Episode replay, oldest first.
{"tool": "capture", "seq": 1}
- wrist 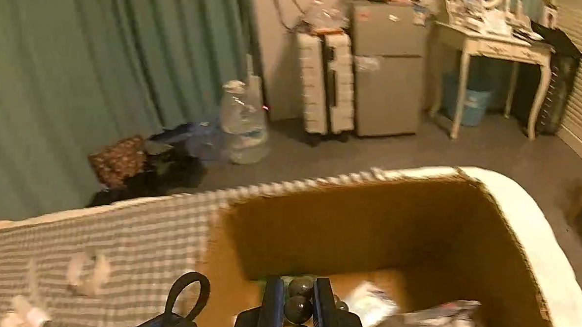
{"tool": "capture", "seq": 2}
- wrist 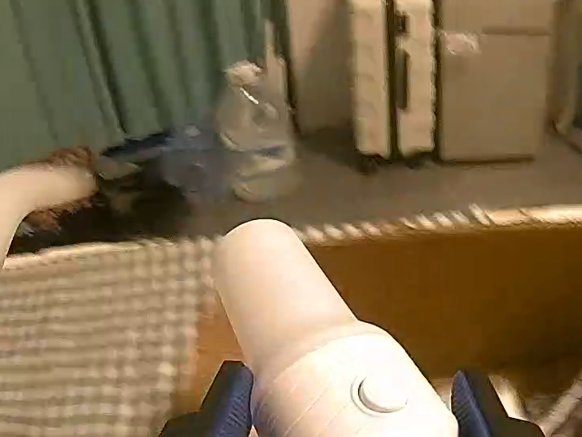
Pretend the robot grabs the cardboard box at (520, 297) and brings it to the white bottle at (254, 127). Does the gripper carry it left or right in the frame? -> left
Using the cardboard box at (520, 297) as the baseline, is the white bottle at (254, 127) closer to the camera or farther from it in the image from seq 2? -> farther
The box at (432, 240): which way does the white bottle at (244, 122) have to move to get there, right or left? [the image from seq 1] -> right
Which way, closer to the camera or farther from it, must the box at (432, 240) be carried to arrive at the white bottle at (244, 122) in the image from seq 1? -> farther
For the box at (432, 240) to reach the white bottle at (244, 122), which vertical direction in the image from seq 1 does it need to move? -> up
